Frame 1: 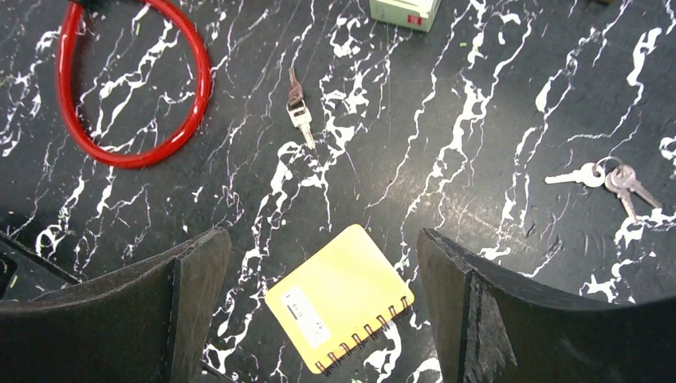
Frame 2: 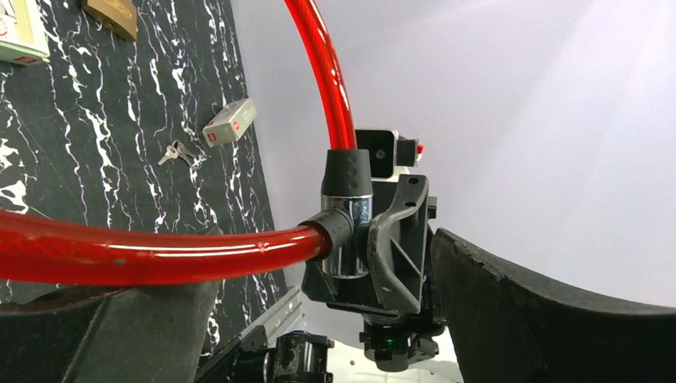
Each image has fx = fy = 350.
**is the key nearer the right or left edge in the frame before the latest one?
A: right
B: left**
A: right

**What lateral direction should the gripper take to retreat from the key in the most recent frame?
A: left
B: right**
B: right

